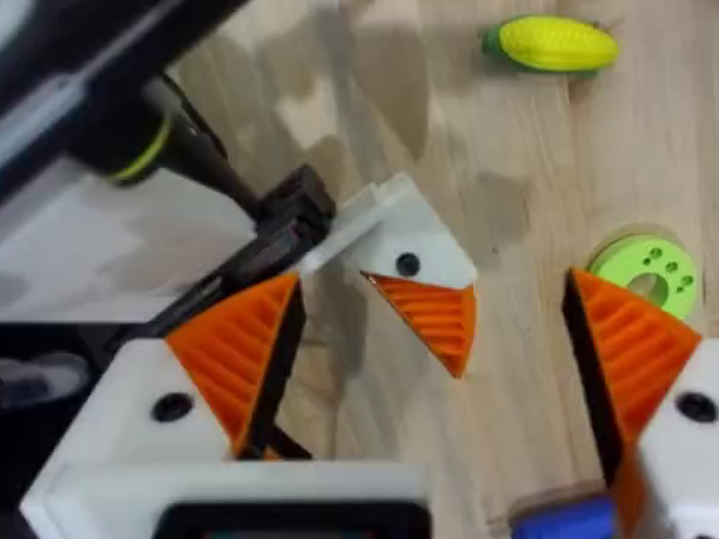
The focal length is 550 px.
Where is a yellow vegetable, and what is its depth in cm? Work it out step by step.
Pixel: (556, 42)
Edges: (483, 40), (617, 48)
Size in the image = √((617 − 483)² + (48 − 40)²) = 134 px
Physical size ≈ 9.0 cm
Distance = focal length × physical size ÷ size in the image = 550 × 9.0 ÷ 134 = 36.9 cm
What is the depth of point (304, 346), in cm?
43.9
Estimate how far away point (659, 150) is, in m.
0.41
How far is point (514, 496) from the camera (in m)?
0.51
